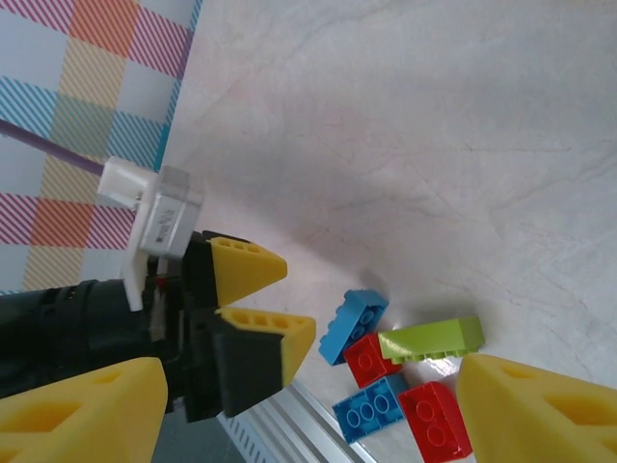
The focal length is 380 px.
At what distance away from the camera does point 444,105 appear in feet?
0.958

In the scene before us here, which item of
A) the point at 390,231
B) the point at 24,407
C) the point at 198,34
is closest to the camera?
the point at 24,407

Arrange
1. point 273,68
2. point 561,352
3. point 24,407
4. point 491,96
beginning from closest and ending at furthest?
1. point 24,407
2. point 561,352
3. point 491,96
4. point 273,68

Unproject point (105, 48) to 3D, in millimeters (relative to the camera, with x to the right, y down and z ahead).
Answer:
(-322, -298, 608)

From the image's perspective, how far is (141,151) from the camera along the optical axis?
27.64 inches

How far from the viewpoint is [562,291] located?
0.741 ft

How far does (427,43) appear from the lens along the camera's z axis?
1.010ft

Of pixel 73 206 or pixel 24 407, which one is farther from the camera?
pixel 73 206

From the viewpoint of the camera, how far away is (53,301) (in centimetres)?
21.6

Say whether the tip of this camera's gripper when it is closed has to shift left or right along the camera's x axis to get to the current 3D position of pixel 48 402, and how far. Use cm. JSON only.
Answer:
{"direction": "left", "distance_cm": 4.9}

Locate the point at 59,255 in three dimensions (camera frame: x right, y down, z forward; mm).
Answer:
(-440, 40, 676)

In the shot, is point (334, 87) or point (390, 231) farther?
point (334, 87)

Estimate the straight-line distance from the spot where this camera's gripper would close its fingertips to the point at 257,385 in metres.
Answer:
0.125

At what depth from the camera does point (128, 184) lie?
0.687 ft

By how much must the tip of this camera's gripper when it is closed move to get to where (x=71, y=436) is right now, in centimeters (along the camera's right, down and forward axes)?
(-3.8, -0.3, -3.4)

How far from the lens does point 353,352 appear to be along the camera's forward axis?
1.006 feet

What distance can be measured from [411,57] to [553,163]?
0.149 m

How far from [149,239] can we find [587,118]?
262 millimetres

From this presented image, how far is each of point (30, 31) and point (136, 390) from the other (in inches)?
26.46

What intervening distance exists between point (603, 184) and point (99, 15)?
2.270 feet

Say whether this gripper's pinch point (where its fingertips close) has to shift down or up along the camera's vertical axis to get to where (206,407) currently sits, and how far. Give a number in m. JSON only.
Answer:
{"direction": "down", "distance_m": 0.062}

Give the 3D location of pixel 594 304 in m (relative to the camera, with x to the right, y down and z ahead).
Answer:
(0.166, 0.041, 0.214)

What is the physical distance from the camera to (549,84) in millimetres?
241

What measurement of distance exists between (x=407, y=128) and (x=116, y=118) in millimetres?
547

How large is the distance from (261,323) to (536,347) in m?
0.170

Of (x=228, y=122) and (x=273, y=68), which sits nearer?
(x=273, y=68)

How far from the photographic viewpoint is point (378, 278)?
1.055 ft
